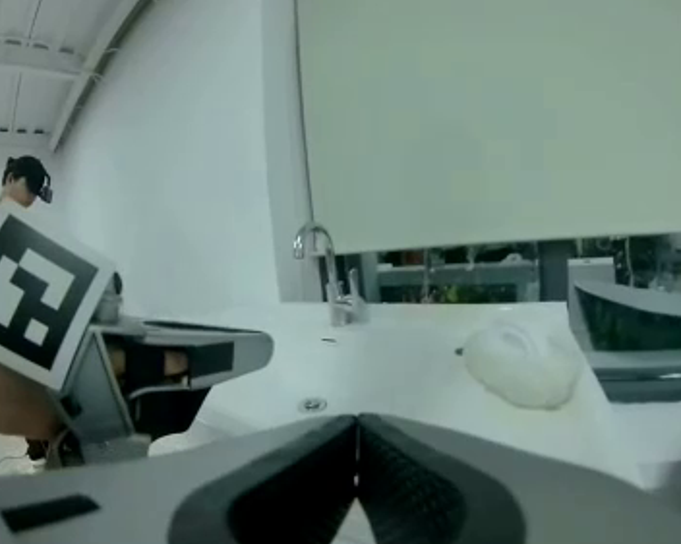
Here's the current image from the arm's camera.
How far off is the point at (x=213, y=47) from whoever took this picture? Answer: 969 millimeters.
How far off is the point at (x=126, y=107) from whoever took this picture? Answer: 1455 millimeters.
How far off is the point at (x=306, y=175) from whoever took this picture? Answer: 1030 millimeters.
